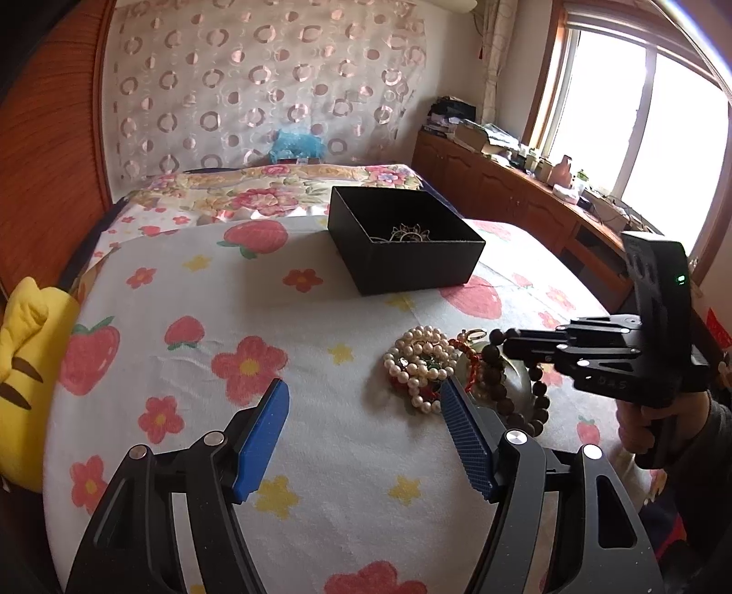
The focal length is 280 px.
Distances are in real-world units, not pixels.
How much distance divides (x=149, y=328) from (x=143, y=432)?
9.1 centimetres

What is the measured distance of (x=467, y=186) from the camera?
162.7 centimetres

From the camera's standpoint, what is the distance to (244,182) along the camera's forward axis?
1072 mm

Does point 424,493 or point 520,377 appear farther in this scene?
point 520,377

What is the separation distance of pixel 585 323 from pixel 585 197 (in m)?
1.615

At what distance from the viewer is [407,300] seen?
25.8 centimetres

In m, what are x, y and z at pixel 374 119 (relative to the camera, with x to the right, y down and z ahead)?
(0.066, -1.422, 1.743)

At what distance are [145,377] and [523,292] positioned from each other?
15.46 inches

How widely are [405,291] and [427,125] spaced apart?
225.3 centimetres

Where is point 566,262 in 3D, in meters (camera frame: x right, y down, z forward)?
(1.044, -0.253, 1.179)

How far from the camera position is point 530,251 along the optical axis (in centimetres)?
40.8

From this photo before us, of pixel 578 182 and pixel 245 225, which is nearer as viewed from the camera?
pixel 245 225

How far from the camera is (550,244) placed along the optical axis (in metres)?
1.171

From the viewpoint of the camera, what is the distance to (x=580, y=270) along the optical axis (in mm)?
1170

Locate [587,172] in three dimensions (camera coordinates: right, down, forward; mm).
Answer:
(1453, -910, 1242)

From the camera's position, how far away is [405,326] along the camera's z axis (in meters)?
0.234

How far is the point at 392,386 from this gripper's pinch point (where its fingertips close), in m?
0.065

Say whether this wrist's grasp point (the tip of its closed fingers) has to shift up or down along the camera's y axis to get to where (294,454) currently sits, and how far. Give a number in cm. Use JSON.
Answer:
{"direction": "down", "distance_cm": 4.8}

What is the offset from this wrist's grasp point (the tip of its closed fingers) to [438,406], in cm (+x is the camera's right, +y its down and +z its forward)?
(5.0, 3.1, 5.0)

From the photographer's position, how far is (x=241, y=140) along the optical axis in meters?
1.548

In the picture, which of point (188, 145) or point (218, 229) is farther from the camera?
point (188, 145)

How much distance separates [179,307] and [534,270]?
44.2 cm

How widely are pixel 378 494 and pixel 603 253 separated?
1443 mm

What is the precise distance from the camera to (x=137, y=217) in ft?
2.250

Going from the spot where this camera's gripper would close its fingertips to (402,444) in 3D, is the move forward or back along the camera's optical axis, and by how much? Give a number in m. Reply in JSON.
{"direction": "forward", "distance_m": 0.029}

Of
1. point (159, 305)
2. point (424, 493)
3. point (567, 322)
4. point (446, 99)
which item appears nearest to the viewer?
point (424, 493)

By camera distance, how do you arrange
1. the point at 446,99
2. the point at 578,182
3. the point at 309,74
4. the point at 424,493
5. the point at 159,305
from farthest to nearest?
the point at 446,99 > the point at 309,74 > the point at 578,182 > the point at 159,305 > the point at 424,493
